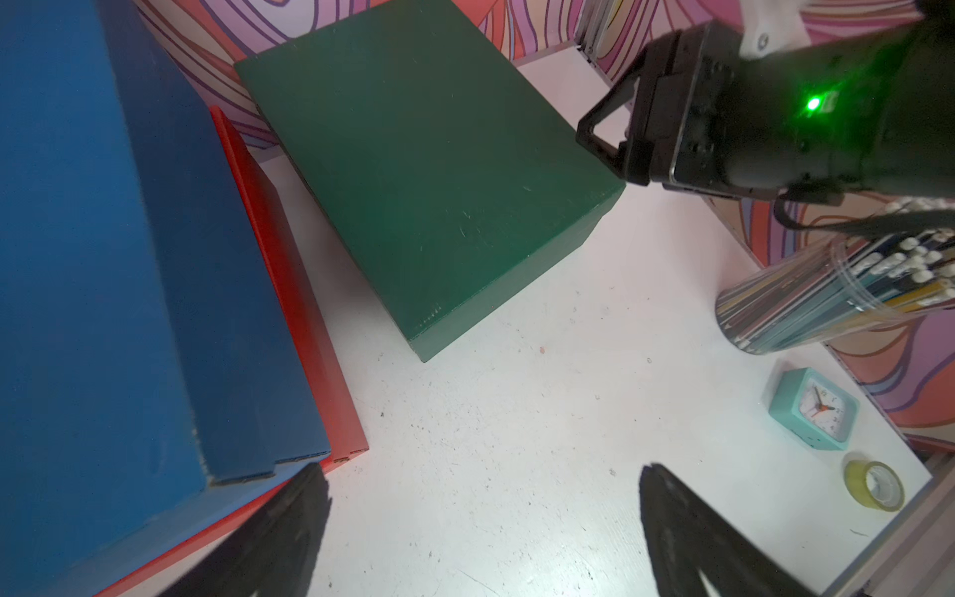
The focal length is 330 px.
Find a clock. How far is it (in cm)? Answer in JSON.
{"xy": [811, 408], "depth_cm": 35.3}
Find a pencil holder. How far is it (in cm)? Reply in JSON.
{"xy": [806, 310], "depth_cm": 31.7}
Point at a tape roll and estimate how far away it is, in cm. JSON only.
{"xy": [872, 485], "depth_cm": 34.1}
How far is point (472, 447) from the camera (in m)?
0.343
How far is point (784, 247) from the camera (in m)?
0.454
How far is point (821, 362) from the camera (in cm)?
40.3
